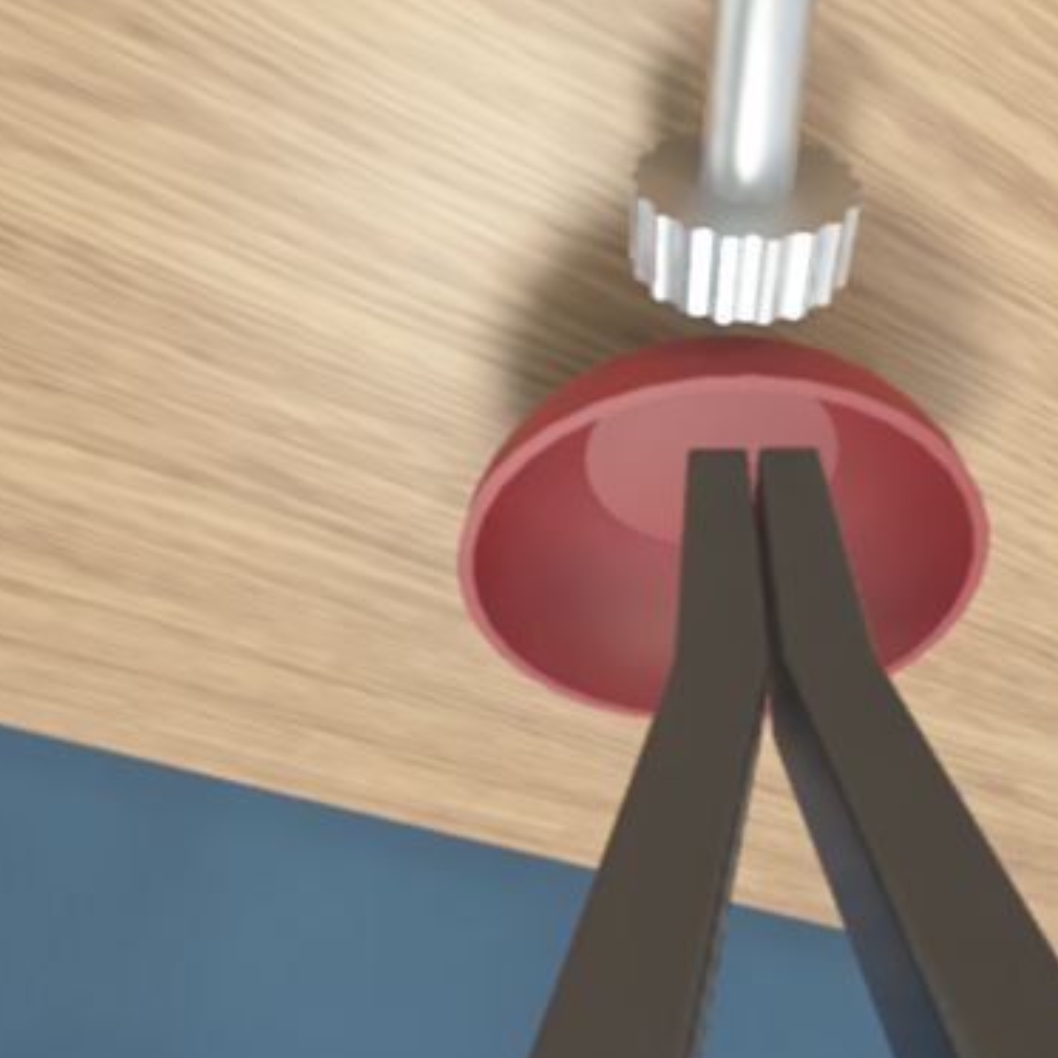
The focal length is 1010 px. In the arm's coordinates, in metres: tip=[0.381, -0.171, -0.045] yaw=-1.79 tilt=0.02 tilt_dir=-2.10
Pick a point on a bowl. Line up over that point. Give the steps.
Bowl: pixel (616, 509)
Going straight down, the gripper lands at: (718, 249)
Error right in the picture ≈ -0.019 m
Error up in the picture ≈ -0.092 m
Picture right, in the arm's axes = (cos(yaw), sin(yaw)) = (cos(-1.79), sin(-1.79)) = (-0.217, -0.976)
Picture up, in the arm's axes = (-sin(yaw), cos(yaw)) = (0.976, -0.217)
Move = error right * picture right + error up * picture up = -0.019 * (-0.217, -0.976) + (-0.092) * (0.976, -0.217) = (-0.086, 0.039) m
Target = tip + move = (0.381, -0.171) + (-0.086, 0.039) = (0.295, -0.132) m
Distance to move = sqrt((-0.086)^2 + 0.039^2) = 0.094 m
Lined up before moving (within 0.02 m)? 0.094 >= 0.02, so no
